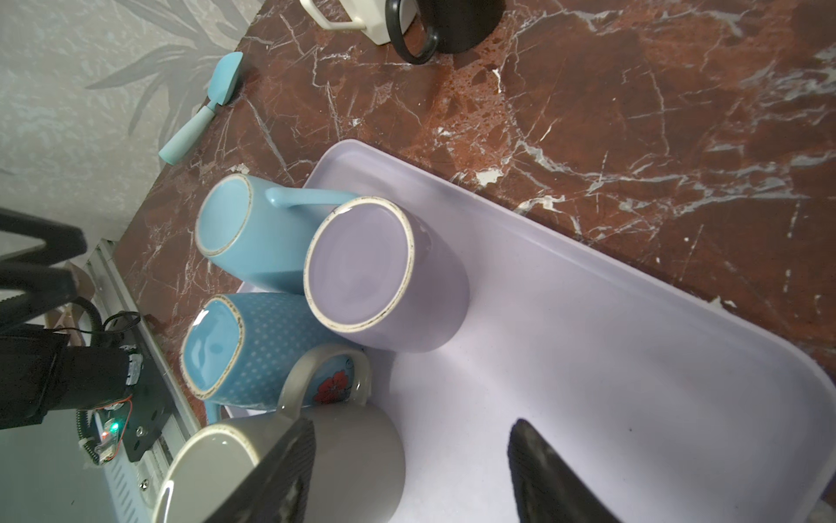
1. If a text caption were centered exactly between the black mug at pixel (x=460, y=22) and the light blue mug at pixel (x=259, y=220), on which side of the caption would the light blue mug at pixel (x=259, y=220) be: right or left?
left
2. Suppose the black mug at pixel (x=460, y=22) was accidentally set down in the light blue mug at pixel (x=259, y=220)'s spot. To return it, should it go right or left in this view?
right
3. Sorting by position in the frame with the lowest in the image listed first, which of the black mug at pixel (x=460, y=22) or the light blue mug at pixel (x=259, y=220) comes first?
the light blue mug
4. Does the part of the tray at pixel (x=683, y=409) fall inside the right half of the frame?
yes
